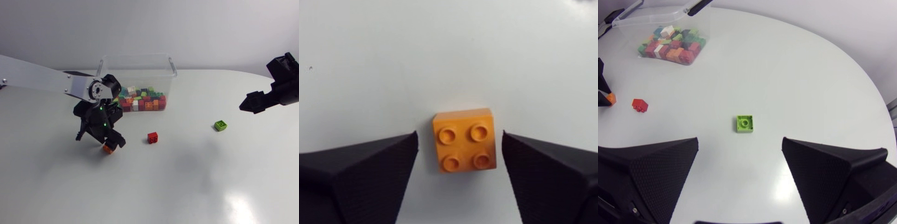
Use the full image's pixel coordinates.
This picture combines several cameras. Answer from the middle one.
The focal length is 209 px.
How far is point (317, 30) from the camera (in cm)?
12.4
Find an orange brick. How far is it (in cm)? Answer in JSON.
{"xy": [465, 140], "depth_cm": 10.0}
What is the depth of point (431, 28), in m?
0.122
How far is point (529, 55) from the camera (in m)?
0.121
